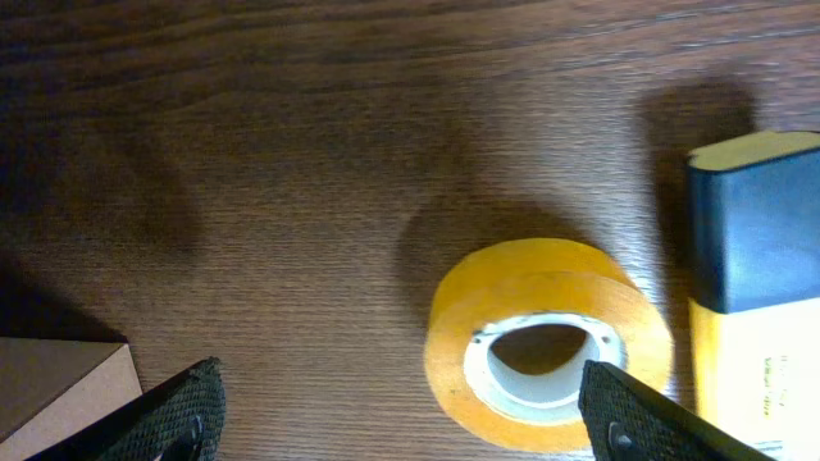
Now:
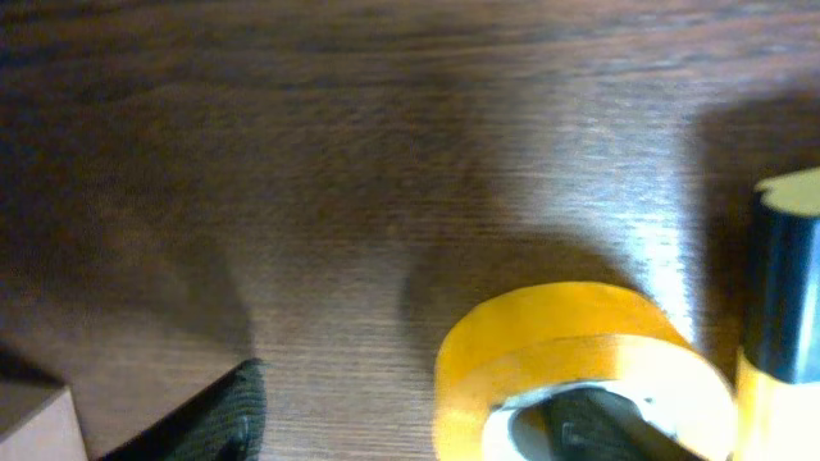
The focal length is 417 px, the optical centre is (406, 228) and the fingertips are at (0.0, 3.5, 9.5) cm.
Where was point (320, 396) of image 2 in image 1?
[344, 351]
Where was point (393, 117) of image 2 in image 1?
[397, 111]
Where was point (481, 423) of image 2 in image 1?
[464, 346]
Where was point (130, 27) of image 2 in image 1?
[193, 51]
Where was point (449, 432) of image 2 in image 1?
[437, 353]
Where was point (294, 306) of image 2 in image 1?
[319, 273]
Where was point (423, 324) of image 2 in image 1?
[427, 284]
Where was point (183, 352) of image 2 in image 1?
[229, 317]
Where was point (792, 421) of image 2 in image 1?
[731, 347]
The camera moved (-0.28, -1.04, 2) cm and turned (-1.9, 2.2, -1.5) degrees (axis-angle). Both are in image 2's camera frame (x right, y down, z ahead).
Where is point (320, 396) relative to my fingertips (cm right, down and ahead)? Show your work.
Match in image 1: (344, 351)
Lens distortion: small
With the camera's turn undone = (344, 351) rotated by (1.9, -2.2, 1.5) degrees = (325, 335)
Parallax in y = 335 − 396 = -61 px
Pixels from centre = 335 − 228 = 107 px
Depth = (focal length × move down − pixels from centre × move ahead) / parallax = (417 × (-1.04) − 107 × 2) / (-61) = (-433.68 − 214) / (-61) = -647.68 / (-61) = 10.6 cm
Right of the camera = (x − centre x) × depth / focal length = (320 − 406) × 10.6 / 417 = -2.2 cm
Down from the camera = (y − centre y) × depth / focal length = (396 − 228) × 10.6 / 417 = 4.3 cm
Offset = (right, down, depth) − fingertips = (-2.2, 4.3, 10.6) − (0.0, 3.5, 9.5) = (-2.2, 0.8, 1.1) cm
Between the fingers? maybe
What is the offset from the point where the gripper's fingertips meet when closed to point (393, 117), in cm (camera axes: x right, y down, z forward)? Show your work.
Match in image 1: (397, 111)
Lens distortion: small
With the camera's turn undone = (397, 111) rotated by (1.9, -2.2, 1.5) degrees = (384, 95)
Parallax in y = 95 − 117 = -22 px
Pixels from centre = 95 − 228 = -133 px
Depth = (focal length × move down − pixels from centre × move ahead) / parallax = (417 × (-1.04) − (-133) × 2) / (-22) = (-433.68 − (-266)) / (-22) = -167.68 / (-22) = 7.6 cm
Right of the camera = (x − centre x) × depth / focal length = (393 − 406) × 7.6 / 417 = -0.2 cm
Down from the camera = (y − centre y) × depth / focal length = (117 − 228) × 7.6 / 417 = -2.0 cm
Offset = (right, down, depth) − fingertips = (-0.2, -2.0, 7.6) − (0.0, 3.5, 9.5) = (-0.2, -5.5, -1.9) cm
Between the fingers? no
